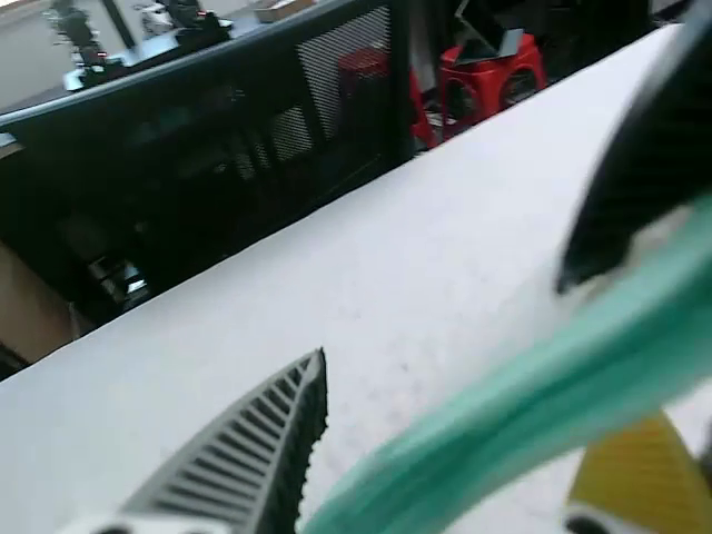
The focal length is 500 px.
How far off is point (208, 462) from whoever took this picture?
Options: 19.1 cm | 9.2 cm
9.2 cm
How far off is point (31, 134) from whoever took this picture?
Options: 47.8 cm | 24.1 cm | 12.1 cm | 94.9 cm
47.8 cm
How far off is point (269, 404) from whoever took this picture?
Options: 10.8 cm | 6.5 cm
10.8 cm
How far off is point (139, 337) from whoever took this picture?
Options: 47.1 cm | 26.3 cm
47.1 cm
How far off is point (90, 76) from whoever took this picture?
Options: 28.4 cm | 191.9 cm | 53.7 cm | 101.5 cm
101.5 cm
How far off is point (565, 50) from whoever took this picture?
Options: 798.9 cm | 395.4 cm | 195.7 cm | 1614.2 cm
195.7 cm
